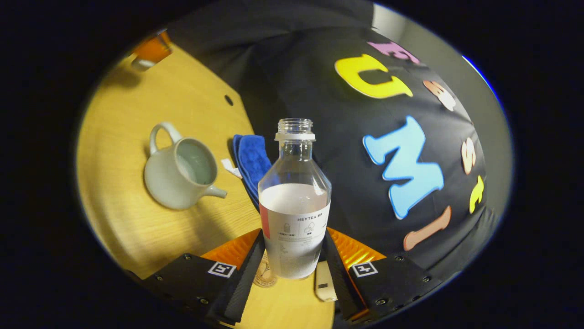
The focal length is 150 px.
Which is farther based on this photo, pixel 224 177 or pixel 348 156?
pixel 348 156

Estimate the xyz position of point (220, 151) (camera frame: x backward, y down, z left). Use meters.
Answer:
(-0.287, -0.039, 0.155)

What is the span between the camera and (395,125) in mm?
451

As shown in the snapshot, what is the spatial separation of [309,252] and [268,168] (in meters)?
0.354

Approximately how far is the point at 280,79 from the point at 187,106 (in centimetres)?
48.2

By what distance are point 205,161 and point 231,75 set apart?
73.5cm

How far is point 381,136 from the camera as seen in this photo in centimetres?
46.1

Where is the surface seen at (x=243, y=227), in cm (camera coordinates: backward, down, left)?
(-22.2, 11.6, 8.3)

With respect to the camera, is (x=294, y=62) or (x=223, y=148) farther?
(x=294, y=62)

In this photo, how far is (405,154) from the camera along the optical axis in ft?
1.428

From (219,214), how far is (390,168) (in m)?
0.539

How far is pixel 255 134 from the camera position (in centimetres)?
56.6

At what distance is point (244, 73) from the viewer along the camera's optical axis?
0.591 metres

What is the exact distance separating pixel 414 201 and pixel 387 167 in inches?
8.20

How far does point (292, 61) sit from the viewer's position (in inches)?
21.79

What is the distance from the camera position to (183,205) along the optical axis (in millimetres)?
120

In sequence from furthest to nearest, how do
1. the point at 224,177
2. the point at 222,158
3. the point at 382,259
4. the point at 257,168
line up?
the point at 257,168 → the point at 222,158 → the point at 224,177 → the point at 382,259

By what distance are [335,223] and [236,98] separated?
0.750m

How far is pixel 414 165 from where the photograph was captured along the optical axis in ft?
1.387

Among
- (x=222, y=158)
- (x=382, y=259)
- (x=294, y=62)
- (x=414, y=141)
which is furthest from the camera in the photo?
(x=294, y=62)

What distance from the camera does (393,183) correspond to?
439mm

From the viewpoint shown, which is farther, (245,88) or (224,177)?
(245,88)

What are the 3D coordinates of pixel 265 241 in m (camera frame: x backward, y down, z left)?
(-0.113, 0.074, 0.024)
